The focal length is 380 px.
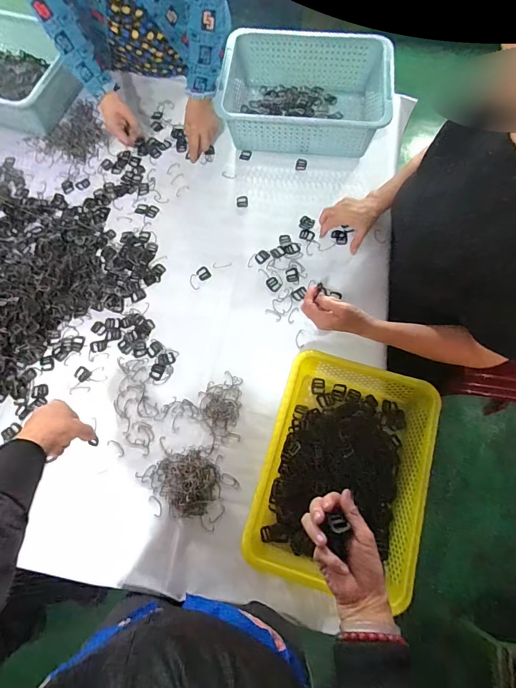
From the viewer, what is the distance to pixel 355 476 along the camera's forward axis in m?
0.667

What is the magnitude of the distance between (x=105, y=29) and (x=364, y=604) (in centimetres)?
125.7

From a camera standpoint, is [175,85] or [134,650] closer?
[134,650]

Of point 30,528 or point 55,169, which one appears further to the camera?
point 55,169

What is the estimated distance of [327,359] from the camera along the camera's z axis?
69.4 cm

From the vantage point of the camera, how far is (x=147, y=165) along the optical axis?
970 millimetres

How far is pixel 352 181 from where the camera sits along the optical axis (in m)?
0.925

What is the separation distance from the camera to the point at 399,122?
3.364 ft

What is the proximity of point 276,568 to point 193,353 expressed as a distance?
410mm

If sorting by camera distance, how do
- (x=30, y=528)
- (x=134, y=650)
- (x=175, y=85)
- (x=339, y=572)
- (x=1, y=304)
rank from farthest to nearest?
(x=175, y=85) > (x=1, y=304) > (x=30, y=528) > (x=339, y=572) > (x=134, y=650)

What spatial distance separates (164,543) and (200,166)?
2.785 feet

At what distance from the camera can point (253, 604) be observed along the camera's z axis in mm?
587

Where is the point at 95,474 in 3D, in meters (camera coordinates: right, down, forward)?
(-0.297, 0.239, 0.699)

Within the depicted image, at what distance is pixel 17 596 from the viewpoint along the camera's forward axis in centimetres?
110.5

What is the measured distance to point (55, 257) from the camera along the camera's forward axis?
854mm

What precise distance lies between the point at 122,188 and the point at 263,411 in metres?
0.654

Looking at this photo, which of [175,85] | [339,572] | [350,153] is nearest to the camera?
[339,572]

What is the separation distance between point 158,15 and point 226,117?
10.93 inches

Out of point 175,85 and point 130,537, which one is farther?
point 175,85

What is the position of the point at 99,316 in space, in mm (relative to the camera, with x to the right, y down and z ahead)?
(-337, -58, 813)

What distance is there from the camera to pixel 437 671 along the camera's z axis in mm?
1061

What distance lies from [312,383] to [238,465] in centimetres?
20.8

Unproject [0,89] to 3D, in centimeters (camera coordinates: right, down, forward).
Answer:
(-72.2, -71.3, 107.0)
